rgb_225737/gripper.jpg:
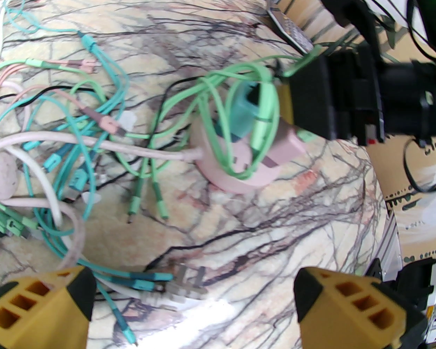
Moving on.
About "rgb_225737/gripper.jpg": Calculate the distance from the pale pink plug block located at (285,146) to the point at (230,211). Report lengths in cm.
8.3
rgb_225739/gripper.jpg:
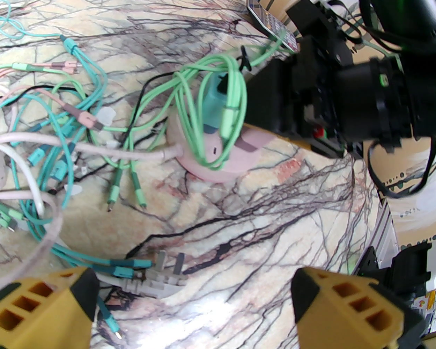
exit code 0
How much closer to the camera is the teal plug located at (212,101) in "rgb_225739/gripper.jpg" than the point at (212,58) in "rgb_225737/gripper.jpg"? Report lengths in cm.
12.0
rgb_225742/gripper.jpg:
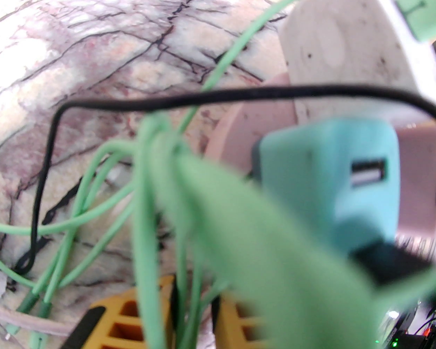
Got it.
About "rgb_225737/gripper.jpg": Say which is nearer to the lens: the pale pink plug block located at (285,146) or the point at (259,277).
pale pink plug block located at (285,146)
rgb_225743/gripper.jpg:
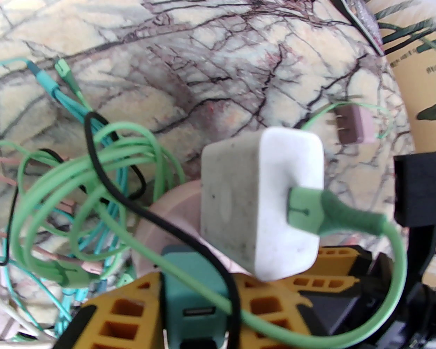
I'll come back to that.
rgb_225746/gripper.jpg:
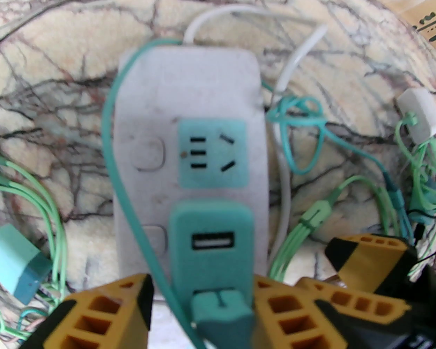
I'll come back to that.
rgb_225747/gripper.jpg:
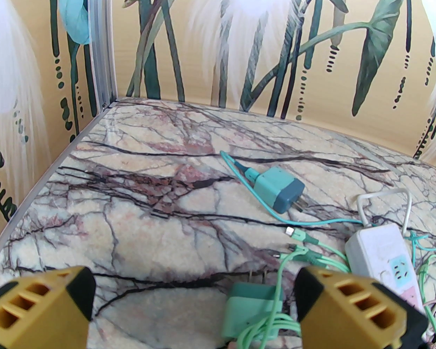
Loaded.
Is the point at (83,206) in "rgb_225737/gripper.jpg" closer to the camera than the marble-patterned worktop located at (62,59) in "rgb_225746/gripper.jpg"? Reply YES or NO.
NO
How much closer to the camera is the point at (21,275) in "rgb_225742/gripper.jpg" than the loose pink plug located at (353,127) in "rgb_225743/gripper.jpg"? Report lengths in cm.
13.2
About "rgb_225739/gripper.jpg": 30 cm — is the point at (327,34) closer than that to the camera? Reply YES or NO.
YES
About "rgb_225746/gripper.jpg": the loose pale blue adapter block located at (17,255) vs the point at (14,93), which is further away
point at (14,93)
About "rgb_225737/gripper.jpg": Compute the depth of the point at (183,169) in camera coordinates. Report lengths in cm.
21.6
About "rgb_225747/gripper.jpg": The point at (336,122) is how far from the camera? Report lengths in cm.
43.1
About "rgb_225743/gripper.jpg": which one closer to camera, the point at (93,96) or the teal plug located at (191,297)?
teal plug located at (191,297)
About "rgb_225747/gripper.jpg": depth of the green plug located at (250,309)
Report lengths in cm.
14.4
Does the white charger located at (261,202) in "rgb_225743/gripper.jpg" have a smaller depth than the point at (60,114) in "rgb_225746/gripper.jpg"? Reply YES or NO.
YES
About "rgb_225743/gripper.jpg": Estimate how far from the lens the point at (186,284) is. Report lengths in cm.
7.0
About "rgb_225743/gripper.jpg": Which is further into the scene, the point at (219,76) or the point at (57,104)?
point at (219,76)
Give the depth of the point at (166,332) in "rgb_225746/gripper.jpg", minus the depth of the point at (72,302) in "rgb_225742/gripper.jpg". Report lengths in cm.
4.4
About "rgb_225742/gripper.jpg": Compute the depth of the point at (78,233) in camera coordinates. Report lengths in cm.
8.6
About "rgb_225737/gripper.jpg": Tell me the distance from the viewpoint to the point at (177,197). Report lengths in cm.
20.4
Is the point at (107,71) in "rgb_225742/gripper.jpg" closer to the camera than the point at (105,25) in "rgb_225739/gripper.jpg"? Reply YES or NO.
YES
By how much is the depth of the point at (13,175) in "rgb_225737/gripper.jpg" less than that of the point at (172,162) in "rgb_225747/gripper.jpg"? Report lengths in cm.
16.3
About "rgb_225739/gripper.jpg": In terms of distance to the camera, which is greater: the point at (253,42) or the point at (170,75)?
point at (253,42)
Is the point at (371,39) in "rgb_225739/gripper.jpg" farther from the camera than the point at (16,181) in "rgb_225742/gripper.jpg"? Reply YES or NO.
YES
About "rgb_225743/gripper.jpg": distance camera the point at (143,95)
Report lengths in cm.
15.3
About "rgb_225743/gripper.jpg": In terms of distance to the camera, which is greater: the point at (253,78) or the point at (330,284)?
point at (253,78)
